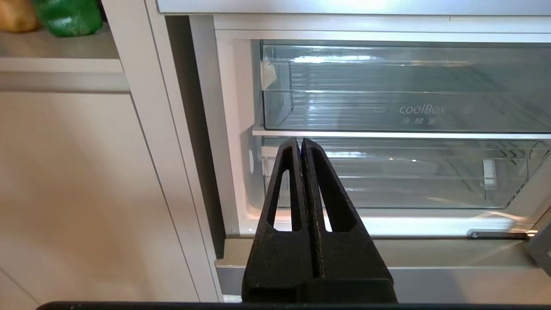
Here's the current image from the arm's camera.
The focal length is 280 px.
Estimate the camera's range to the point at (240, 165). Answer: It's 16.6 inches away.
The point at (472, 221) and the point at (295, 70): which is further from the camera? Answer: The point at (472, 221) sits farther back.
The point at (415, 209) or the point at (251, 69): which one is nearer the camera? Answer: The point at (251, 69).
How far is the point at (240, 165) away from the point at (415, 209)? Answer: That's roughly 12.8 inches.
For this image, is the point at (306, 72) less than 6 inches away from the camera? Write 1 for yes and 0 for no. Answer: 0
